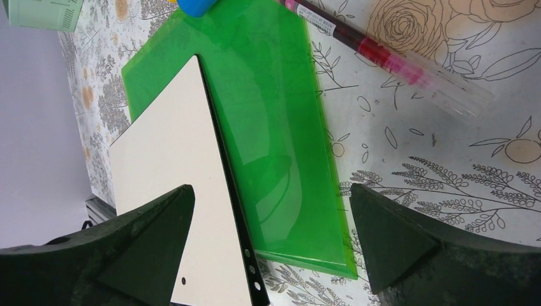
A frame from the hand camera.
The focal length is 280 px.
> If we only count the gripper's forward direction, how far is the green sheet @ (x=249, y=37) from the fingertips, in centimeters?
12.3
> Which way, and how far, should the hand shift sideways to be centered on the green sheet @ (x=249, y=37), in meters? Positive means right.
-0.018
